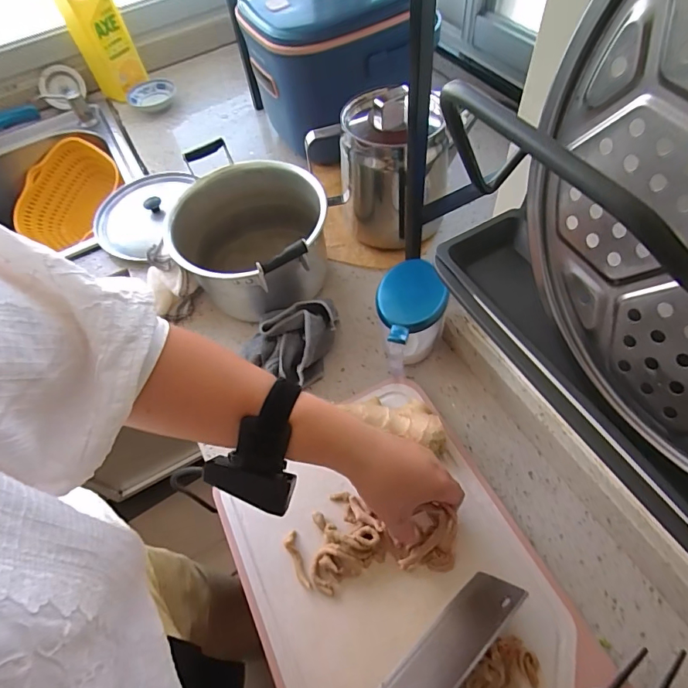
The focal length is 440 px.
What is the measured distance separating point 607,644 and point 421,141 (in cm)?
48.2

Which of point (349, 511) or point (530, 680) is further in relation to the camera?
point (349, 511)

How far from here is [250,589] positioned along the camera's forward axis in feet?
1.342

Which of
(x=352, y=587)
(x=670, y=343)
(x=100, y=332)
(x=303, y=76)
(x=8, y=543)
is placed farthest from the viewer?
(x=303, y=76)

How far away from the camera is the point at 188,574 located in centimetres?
51.0

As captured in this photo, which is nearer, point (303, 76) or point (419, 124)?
point (419, 124)

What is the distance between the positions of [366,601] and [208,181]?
0.508 meters

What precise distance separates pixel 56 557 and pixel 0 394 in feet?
0.259

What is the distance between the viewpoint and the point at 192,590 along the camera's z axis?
1.629 ft

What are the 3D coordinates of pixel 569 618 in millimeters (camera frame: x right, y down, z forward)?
(190, 232, 372)

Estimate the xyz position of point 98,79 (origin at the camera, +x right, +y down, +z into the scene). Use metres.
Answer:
(-0.504, -0.544, 0.906)

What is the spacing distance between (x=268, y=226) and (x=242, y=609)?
0.570 metres

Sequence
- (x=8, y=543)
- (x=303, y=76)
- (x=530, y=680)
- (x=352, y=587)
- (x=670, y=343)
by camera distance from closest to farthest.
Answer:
(x=8, y=543)
(x=670, y=343)
(x=530, y=680)
(x=352, y=587)
(x=303, y=76)

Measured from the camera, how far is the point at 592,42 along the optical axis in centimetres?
20.4

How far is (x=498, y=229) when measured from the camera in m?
0.328

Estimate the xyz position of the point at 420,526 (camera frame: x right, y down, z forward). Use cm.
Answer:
(7.3, 17.3, 41.8)

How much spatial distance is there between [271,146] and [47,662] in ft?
2.664

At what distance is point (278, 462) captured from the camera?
1.092 ft

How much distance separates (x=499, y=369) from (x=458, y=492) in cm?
14.2

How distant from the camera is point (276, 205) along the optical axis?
2.000ft

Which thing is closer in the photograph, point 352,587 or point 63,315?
point 63,315

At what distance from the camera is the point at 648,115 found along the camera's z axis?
194mm

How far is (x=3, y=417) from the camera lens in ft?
0.674
